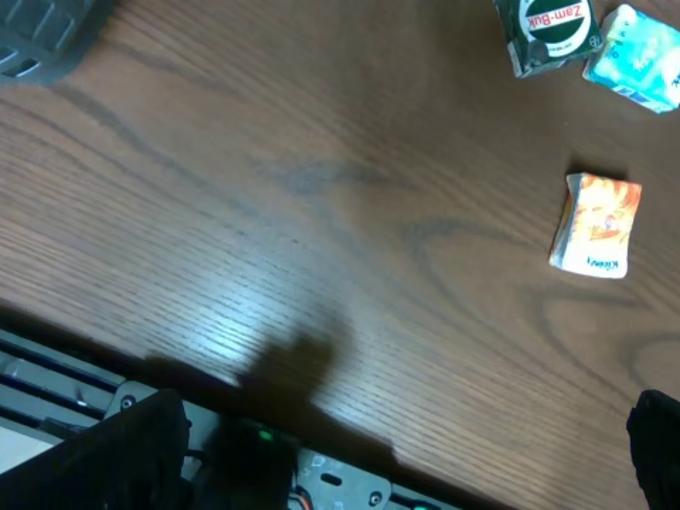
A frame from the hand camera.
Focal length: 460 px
Taken left-right from the claw, the crinkled packet at (604, 200) is located 15 cm to the right.
The along-axis distance from the fingertips to the crinkled packet at (604, 200) works out to 25 cm.
